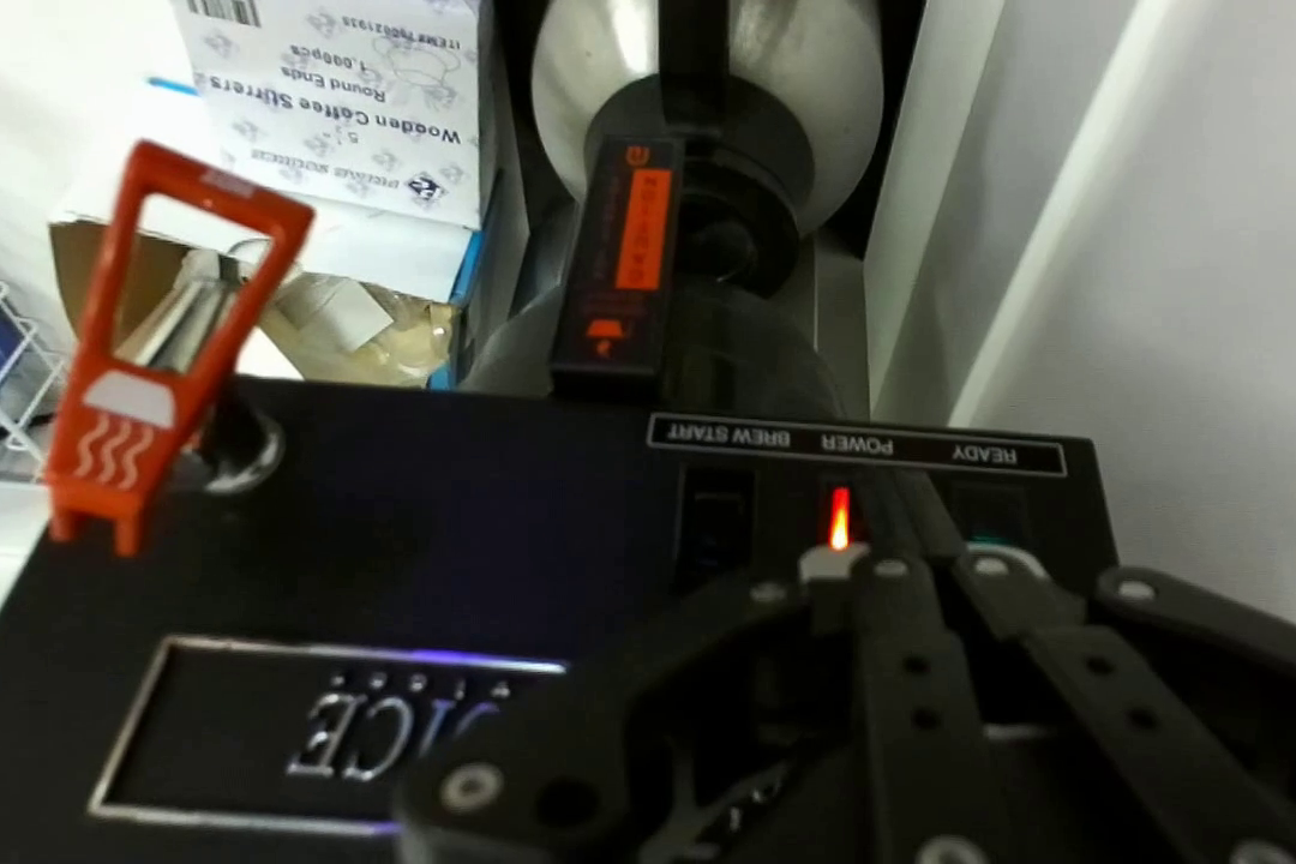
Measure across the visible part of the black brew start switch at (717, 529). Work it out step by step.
Actual size ≈ 1.4 cm
Edges: (680, 526), (752, 533)
Size in the image = √((752 - 680)² + (533 - 526)²) = 72 px
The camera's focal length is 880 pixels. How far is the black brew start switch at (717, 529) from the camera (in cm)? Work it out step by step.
Depth = focal length · actual size / size in the image = 880 · 1.4 / 72 = 17.1 cm
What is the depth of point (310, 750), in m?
0.150
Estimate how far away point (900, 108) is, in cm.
48.4
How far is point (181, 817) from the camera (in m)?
0.143
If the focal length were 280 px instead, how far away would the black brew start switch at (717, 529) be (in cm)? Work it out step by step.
Depth = focal length · actual size / size in the image = 280 · 1.4 / 72 = 5.4 cm
